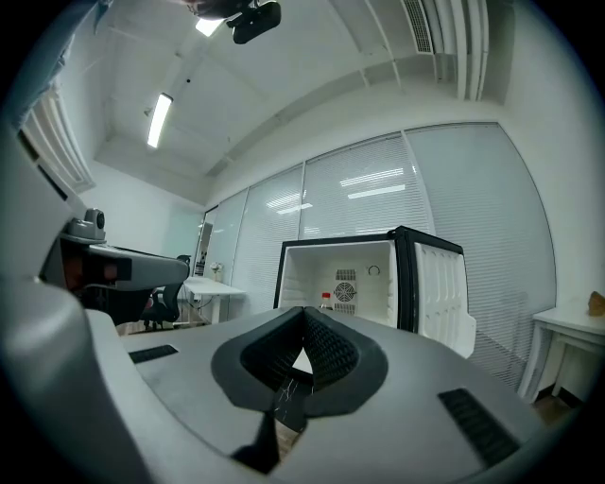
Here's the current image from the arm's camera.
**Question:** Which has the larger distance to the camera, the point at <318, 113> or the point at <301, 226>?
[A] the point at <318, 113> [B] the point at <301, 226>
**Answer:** A

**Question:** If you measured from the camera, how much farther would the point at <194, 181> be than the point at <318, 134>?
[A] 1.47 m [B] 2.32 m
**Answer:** A

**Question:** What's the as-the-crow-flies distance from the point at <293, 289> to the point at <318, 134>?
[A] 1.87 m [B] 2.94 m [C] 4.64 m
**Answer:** A

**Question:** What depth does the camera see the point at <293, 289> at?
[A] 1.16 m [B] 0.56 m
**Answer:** B

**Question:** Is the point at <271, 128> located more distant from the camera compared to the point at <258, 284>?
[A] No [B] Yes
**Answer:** B

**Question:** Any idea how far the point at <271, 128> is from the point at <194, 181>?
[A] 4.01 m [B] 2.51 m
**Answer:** B

